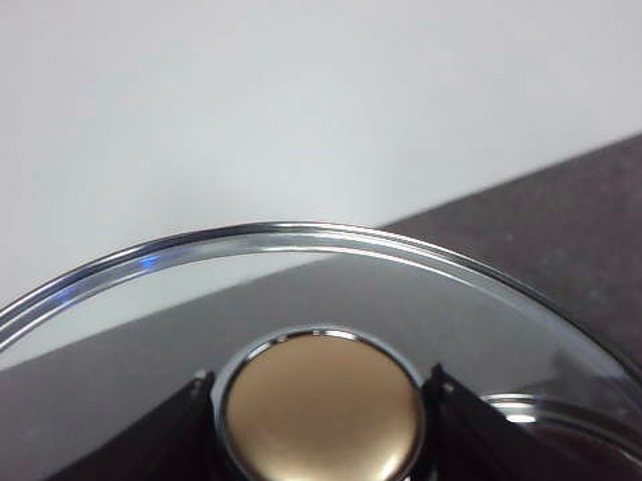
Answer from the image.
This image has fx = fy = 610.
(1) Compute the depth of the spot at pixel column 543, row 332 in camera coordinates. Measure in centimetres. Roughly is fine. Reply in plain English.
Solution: 21 centimeters, roughly.
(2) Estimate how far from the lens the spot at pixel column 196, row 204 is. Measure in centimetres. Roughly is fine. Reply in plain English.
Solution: About 79 centimeters from the camera.
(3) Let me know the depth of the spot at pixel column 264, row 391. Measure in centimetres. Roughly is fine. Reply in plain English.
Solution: 11 centimeters from the camera.
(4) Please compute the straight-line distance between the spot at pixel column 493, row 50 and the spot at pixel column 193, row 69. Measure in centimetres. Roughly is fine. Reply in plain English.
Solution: Close to 40 centimeters.
